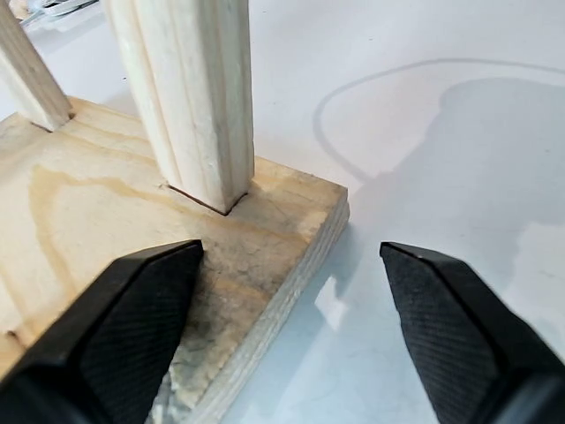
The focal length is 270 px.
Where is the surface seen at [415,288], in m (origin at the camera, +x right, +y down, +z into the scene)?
(0.036, 0.016, 0.076)

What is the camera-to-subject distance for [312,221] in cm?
10.2

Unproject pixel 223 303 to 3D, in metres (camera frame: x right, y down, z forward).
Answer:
(-0.021, 0.024, 0.087)

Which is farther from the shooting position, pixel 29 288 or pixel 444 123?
pixel 444 123

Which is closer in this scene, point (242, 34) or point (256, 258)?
point (242, 34)

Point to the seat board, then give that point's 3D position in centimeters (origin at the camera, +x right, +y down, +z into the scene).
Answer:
(266, 221), at (-0.8, -0.4, 10.3)

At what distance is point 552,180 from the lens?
0.447 ft

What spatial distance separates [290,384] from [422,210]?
4.05 inches

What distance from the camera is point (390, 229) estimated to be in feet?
0.436

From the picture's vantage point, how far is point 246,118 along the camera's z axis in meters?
0.102

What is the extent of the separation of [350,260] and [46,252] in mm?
127

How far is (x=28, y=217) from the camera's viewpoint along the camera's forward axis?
0.385 ft

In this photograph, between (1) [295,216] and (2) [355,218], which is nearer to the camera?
(1) [295,216]

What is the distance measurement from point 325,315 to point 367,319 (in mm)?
17

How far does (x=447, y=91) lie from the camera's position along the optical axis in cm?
18.9

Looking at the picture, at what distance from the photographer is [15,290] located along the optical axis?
0.324ft

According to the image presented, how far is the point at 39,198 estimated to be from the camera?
0.123 meters
